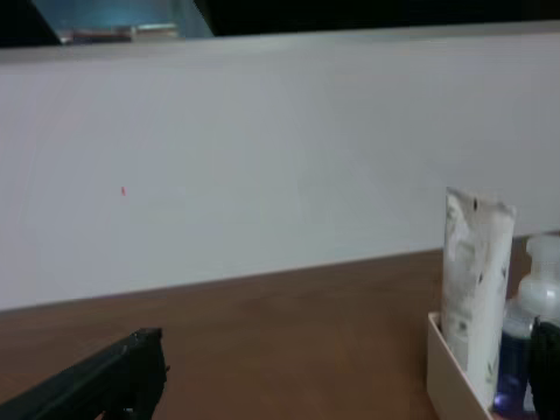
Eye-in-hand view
Question: How far forward is the white tube near column 481, row 219, measured from the fingertips along where the gripper points?
Answer: 178 mm

Question: Is the white tube near column 481, row 219 leftward or rightward of the gripper?
Answer: Right

Question: I need to center on the bottle near column 546, row 299. Shift left or right?
Answer: Right

